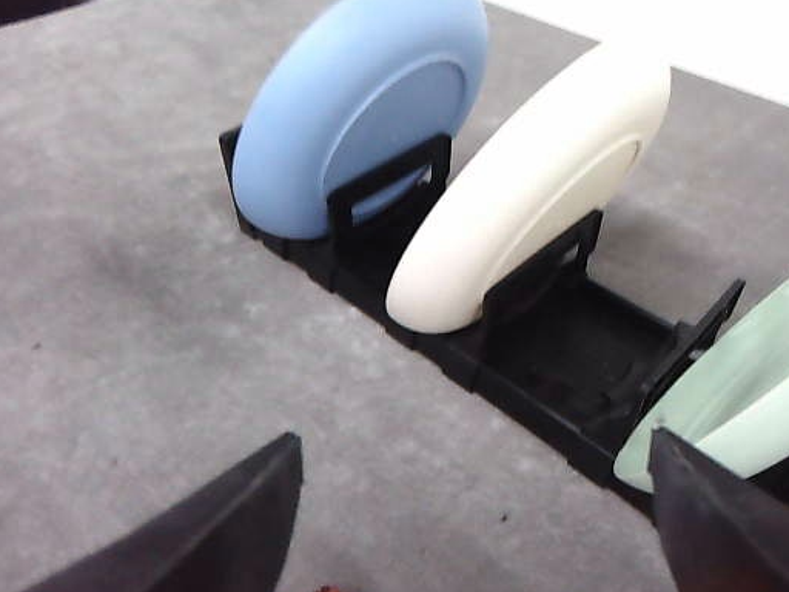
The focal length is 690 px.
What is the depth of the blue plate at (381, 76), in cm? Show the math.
Actual span ≈ 17.8 cm
Edges: (234, 192), (479, 3)
Span in the image = sqrt((479 - 234)^2 + (192 - 3)^2) = 309 px
Distance from the camera = focal length * actual span / span in the image = 690 * 17.8 / 309 = 39.7 cm
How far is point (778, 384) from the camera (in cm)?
22.5
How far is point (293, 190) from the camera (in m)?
0.396
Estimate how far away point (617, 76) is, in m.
0.301
